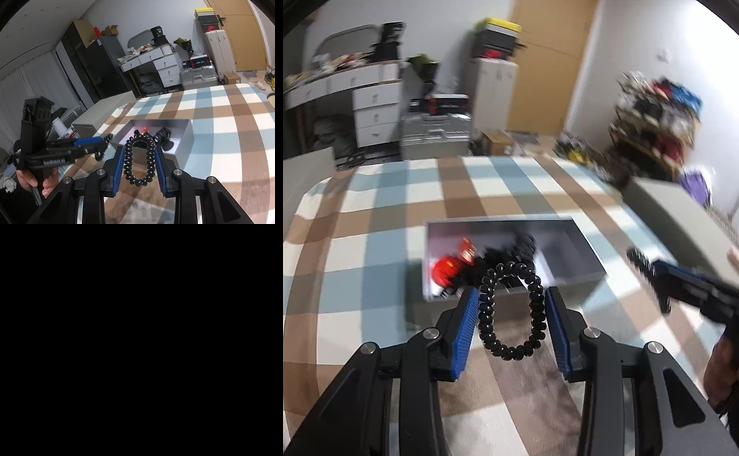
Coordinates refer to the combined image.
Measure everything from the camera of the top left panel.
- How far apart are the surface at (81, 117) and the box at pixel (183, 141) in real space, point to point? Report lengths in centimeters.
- 79.4 centimeters
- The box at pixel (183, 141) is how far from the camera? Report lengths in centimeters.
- 18.6 centimeters
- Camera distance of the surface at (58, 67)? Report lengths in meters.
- 2.686 meters
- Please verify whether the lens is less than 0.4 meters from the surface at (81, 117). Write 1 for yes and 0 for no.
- 0
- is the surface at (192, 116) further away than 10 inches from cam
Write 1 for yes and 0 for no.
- 1
